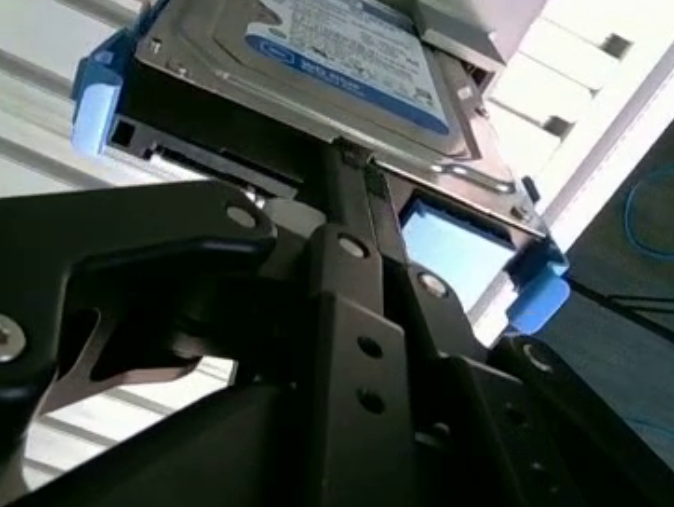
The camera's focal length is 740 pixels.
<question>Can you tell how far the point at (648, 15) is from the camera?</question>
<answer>Looks like 301 millimeters.</answer>
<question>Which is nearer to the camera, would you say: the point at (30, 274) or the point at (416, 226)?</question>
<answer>The point at (30, 274), it seems.</answer>
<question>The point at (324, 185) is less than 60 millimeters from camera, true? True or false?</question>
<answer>false</answer>
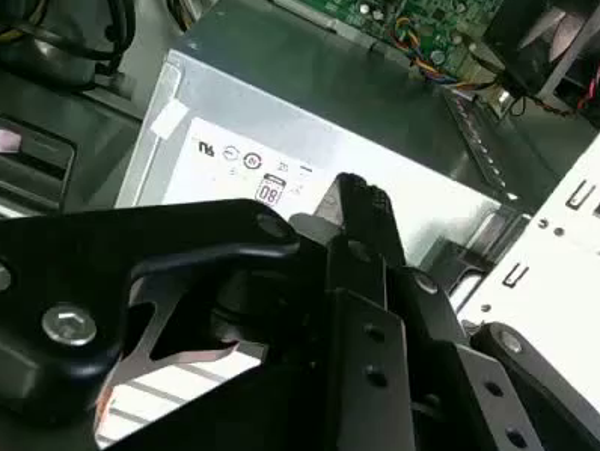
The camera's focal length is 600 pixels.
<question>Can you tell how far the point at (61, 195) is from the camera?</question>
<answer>Looks like 231 millimeters.</answer>
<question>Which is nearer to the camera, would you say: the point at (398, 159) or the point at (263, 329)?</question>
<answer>The point at (263, 329), it seems.</answer>
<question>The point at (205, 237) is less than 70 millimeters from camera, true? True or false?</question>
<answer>false</answer>
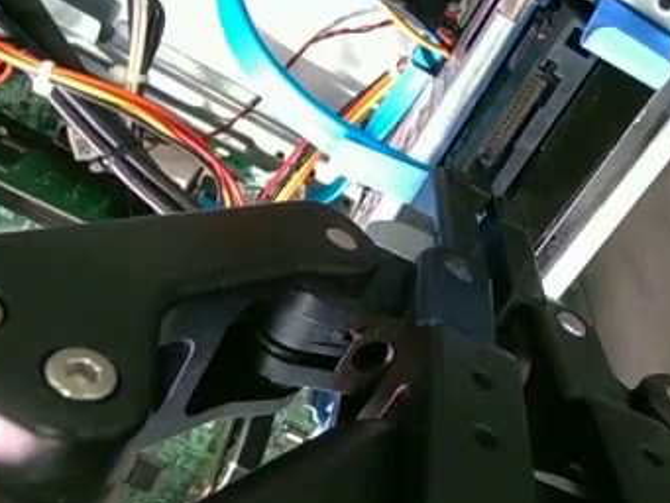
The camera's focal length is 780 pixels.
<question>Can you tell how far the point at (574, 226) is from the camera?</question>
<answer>Looks like 159 millimeters.</answer>
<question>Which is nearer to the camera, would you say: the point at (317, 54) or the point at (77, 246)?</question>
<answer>The point at (77, 246), it seems.</answer>
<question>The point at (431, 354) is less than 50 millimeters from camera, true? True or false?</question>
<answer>false</answer>
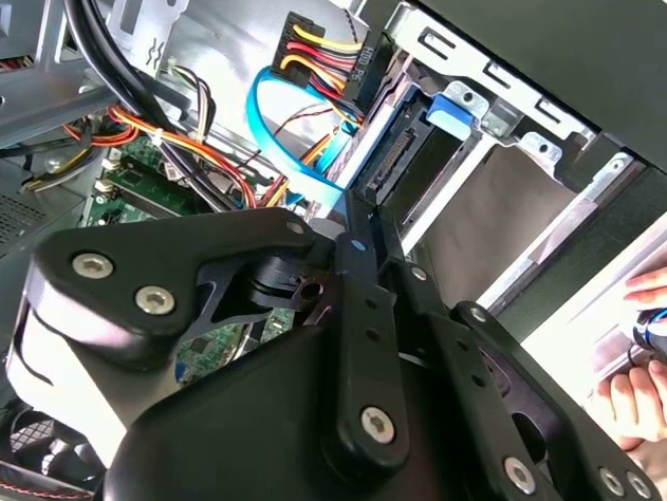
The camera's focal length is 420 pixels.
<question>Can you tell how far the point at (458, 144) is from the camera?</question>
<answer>Looks like 164 millimeters.</answer>
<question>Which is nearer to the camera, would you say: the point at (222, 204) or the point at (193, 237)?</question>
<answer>The point at (193, 237), it seems.</answer>
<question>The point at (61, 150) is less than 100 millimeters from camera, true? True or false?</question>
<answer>false</answer>
